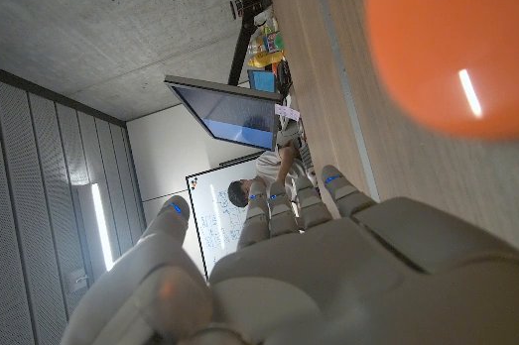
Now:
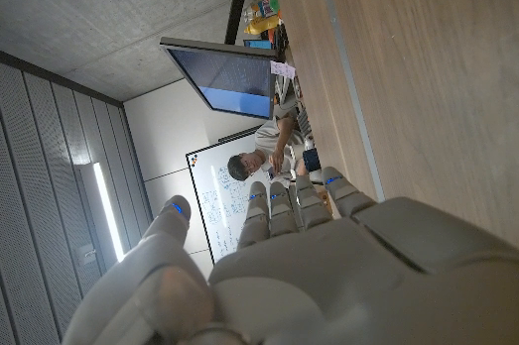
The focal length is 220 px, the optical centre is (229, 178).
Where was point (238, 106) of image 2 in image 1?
[240, 137]
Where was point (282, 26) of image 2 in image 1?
[286, 64]
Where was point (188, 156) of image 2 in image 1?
[188, 178]
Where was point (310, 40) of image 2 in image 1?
[318, 99]
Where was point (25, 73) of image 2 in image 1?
[30, 94]
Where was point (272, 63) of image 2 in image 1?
[276, 106]
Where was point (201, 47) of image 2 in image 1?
[205, 86]
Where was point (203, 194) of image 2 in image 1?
[202, 218]
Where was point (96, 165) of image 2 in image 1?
[95, 185]
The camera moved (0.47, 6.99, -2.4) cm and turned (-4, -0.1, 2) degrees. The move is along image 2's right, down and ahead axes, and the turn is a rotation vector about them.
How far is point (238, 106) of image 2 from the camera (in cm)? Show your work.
In image 1: (240, 137)
Lens distortion: small, but non-square pixels can throw off triangulation
Estimated depth ~ 113.4 cm
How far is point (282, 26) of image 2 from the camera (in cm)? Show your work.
In image 1: (286, 64)
Lens distortion: small, but non-square pixels can throw off triangulation
Estimated depth ~ 109.3 cm
